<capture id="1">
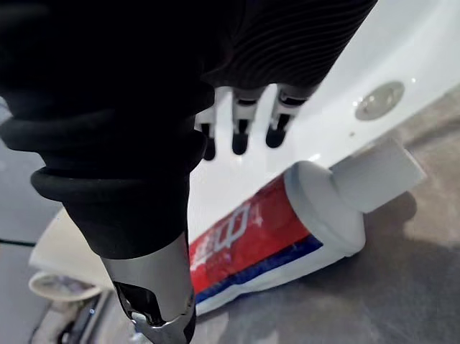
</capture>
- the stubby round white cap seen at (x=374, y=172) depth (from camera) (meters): 0.11
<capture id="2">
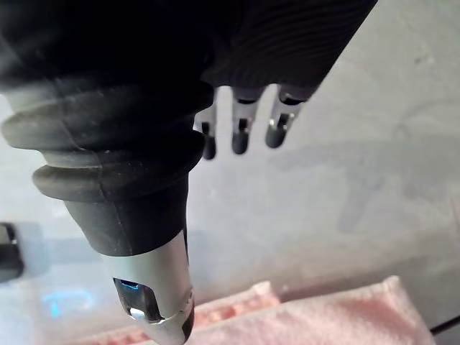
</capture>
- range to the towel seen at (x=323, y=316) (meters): 0.25
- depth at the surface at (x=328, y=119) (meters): 0.31
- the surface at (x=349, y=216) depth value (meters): 0.31
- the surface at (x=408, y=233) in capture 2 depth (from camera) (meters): 0.32
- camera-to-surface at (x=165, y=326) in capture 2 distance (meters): 0.10
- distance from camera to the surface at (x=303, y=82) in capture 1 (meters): 0.09
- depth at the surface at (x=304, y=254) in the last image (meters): 0.30
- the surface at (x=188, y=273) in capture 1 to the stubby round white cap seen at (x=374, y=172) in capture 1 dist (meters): 0.10
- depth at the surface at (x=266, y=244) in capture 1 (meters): 0.12
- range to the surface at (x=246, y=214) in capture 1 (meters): 0.14
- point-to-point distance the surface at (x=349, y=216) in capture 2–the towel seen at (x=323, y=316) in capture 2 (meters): 0.14
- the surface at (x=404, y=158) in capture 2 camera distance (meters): 0.32
